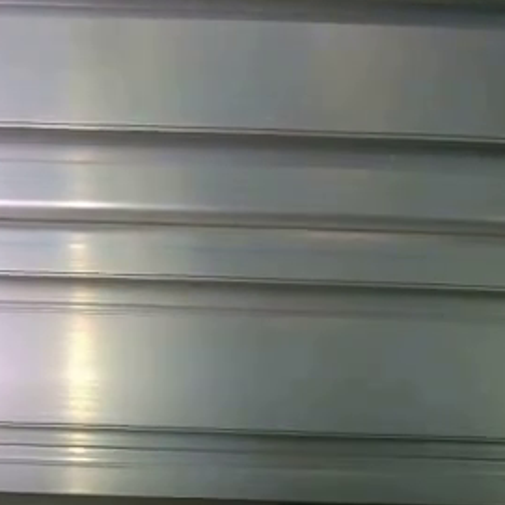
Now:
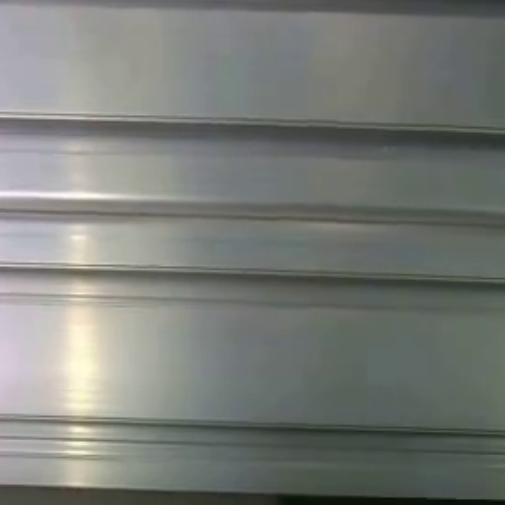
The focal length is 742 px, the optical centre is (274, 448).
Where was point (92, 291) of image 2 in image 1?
[94, 299]
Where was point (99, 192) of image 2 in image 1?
[101, 201]
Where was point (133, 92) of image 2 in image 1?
[135, 101]
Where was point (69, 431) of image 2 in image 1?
[71, 438]
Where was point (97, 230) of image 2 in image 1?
[99, 238]
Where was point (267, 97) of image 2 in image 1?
[269, 107]
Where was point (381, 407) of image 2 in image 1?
[382, 414]
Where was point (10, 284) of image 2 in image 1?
[12, 292]
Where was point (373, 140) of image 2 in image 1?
[375, 150]
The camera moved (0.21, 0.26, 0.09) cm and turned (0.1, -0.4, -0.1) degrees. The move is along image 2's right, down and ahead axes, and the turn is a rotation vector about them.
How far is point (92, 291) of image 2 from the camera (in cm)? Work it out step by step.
Match in image 1: (94, 299)
Lens distortion: small
Corrected for the turn = (94, 299) rotated by (-0.1, 0.4, 0.1) degrees = (100, 300)
Shift in y = 300 − 291 = 9 px, too small to triangulate
Estimated depth ≈ 20.8 cm
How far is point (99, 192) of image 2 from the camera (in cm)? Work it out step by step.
Match in image 1: (101, 201)
Lens distortion: small
Corrected for the turn = (101, 201) rotated by (-0.1, 0.4, 0.1) degrees = (107, 203)
Shift in y = 203 − 192 = 11 px
Pixels from centre = 203 − 448 = -245 px
Depth = (focal length × move down − pixels from centre × move ahead) / shift = (742 × 0.26 − (-245) × 0.09) / 11 = (192.92 − (-22.05)) / 11 = 214.97 / 11 = 19.5 cm
